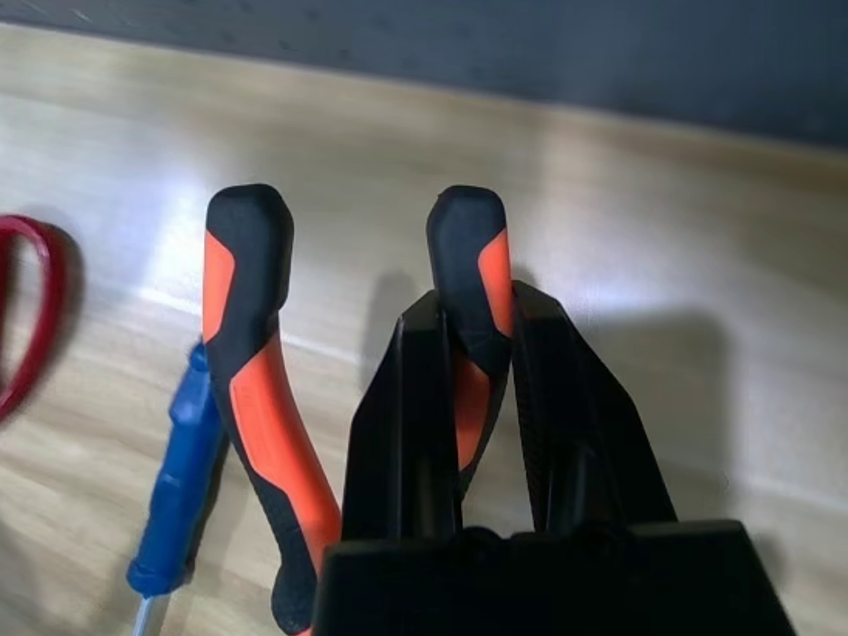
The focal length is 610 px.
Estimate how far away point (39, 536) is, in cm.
22.7
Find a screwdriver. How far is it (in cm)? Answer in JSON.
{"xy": [158, 570], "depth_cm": 19.5}
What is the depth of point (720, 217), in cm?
19.2
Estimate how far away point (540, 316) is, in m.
0.11
